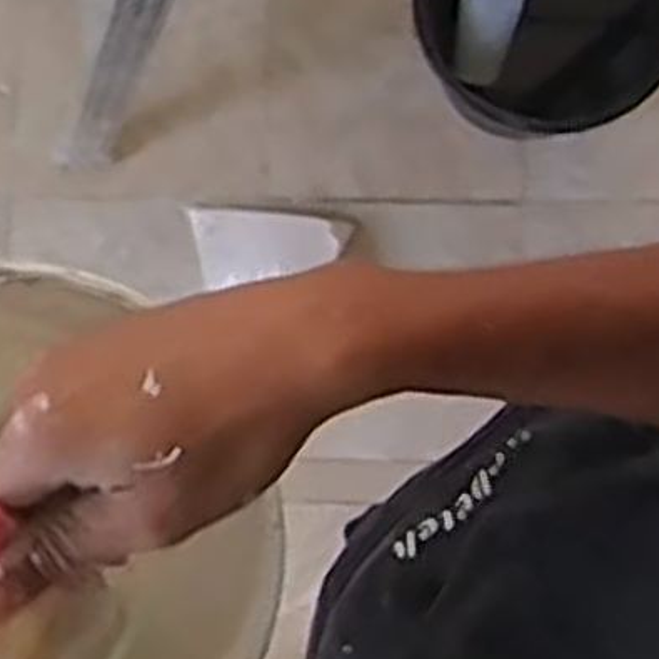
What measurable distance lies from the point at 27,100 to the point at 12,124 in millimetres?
32

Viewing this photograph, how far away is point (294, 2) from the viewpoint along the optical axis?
1.454 metres

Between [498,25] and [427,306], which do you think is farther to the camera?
[498,25]

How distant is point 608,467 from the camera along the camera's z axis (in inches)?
20.05

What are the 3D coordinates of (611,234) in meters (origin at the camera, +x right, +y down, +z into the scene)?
(0.310, -0.106, 1.457)

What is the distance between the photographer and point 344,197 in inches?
56.57

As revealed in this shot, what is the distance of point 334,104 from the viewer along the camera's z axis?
1471 mm

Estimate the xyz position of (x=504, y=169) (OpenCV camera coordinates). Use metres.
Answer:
(0.192, -0.177, 1.444)

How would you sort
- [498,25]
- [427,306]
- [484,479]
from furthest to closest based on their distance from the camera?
1. [498,25]
2. [484,479]
3. [427,306]

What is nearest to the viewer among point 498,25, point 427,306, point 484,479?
point 427,306

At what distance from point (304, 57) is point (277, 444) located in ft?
3.731

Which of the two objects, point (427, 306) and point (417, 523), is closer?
point (427, 306)

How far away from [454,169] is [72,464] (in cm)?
112.6

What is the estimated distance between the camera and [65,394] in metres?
0.373

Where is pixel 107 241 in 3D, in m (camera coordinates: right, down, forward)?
(-0.242, -0.097, 1.412)

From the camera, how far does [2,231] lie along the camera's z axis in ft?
4.590

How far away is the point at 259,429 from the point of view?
37.7cm

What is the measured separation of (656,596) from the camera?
388mm

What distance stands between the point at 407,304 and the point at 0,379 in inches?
10.14

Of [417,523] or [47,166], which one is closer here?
[417,523]

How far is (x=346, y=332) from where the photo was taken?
380 mm

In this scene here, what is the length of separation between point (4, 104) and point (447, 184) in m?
0.510

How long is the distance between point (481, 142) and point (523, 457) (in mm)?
960
